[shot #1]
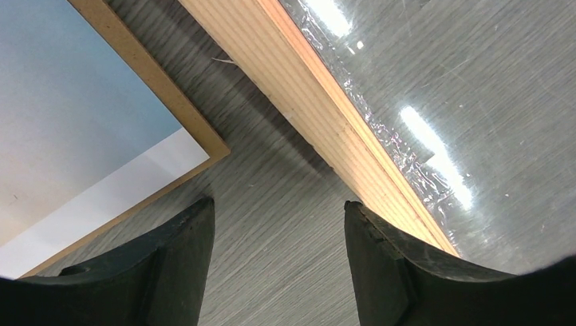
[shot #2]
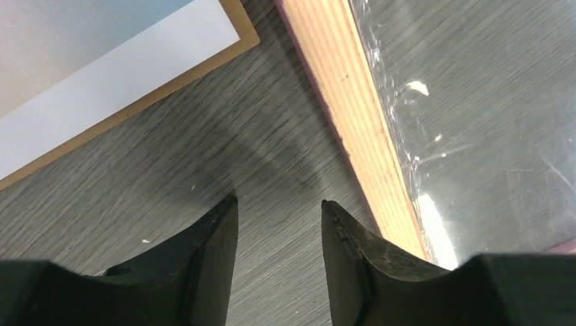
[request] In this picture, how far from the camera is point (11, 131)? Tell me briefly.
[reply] Point (11, 131) sits about 4.2 inches away.
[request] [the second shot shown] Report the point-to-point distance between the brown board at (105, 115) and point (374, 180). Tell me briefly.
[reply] They're about 4.2 inches apart.
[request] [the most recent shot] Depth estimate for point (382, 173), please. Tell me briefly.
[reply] About 5.8 inches from the camera.
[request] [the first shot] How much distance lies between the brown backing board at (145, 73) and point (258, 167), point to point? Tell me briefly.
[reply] I get 2.2 inches.
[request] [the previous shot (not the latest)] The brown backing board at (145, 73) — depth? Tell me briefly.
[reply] 4.2 inches or so.
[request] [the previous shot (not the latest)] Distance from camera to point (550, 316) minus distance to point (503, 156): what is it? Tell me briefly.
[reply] My estimate is -5.3 inches.
